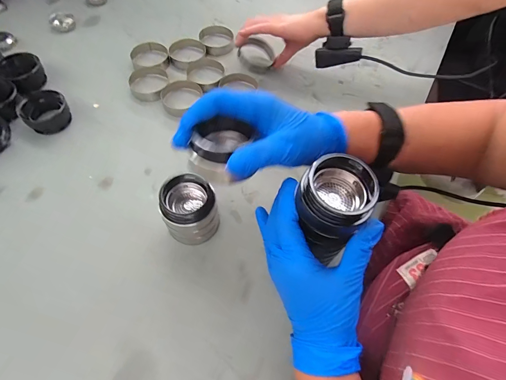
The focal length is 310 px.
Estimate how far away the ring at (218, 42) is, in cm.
59.0
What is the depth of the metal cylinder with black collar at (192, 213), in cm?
37.1
